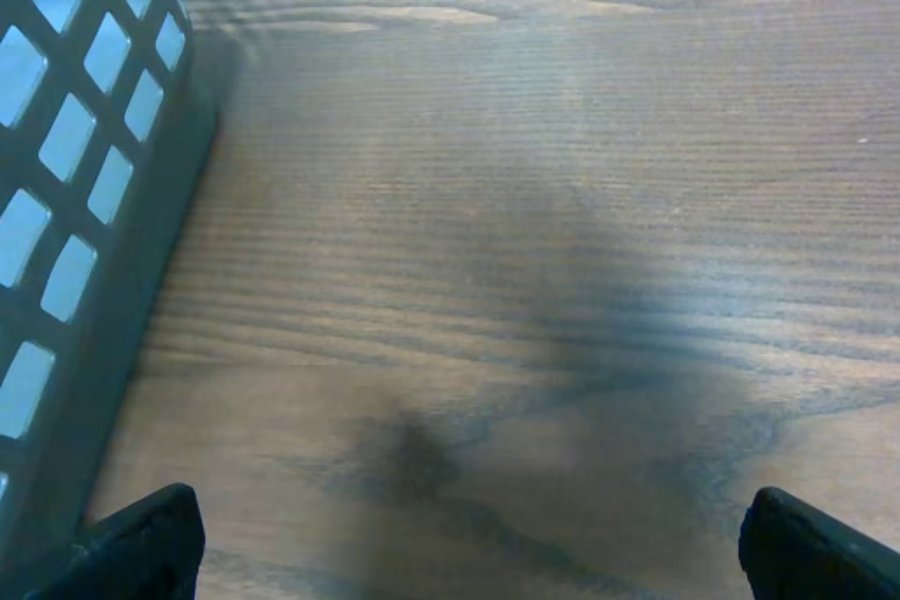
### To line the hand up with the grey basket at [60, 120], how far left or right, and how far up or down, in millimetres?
left 117 millimetres; up 51 millimetres

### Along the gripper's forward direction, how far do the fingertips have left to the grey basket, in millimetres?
~101 millimetres

